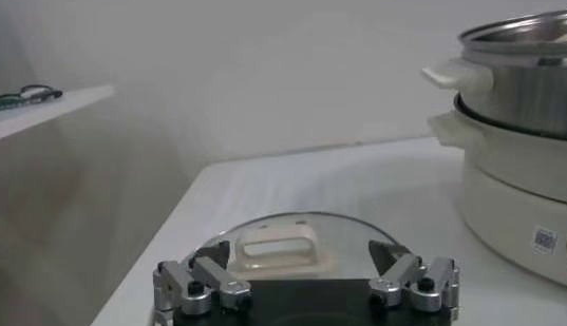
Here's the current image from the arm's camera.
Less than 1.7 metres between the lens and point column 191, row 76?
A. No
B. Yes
B
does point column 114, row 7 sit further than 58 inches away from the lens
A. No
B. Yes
A
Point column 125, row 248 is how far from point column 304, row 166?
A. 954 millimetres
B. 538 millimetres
B
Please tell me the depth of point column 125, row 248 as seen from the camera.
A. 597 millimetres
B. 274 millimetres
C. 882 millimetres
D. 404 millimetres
C
